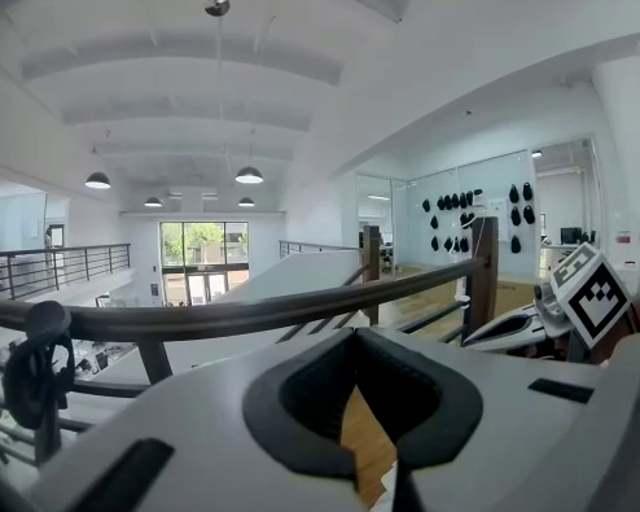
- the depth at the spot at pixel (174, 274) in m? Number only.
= 5.99
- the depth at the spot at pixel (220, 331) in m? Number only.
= 0.46
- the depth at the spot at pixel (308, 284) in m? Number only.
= 2.13
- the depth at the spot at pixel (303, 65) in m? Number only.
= 2.12
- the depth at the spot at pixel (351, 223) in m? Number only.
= 3.26
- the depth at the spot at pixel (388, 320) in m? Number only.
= 2.58
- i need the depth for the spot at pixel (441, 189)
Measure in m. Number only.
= 2.97
